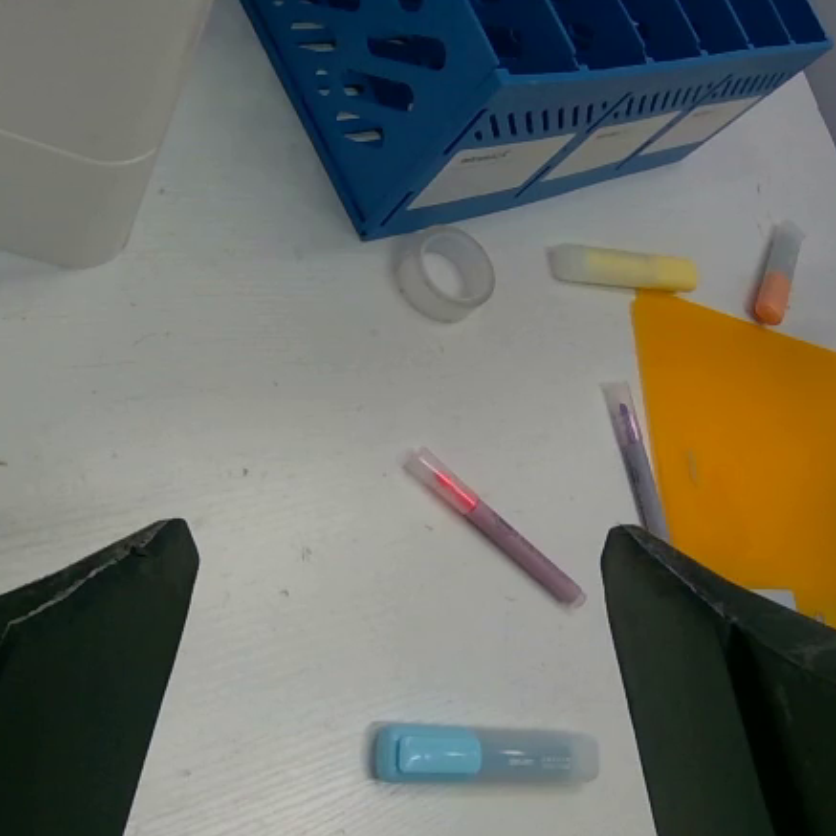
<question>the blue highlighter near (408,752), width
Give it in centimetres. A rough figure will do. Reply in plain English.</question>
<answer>roughly 2 centimetres</answer>
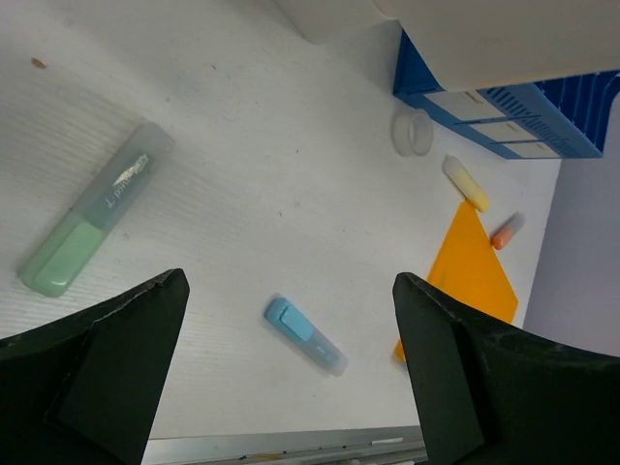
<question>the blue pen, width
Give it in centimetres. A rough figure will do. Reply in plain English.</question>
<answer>roughly 2 centimetres</answer>
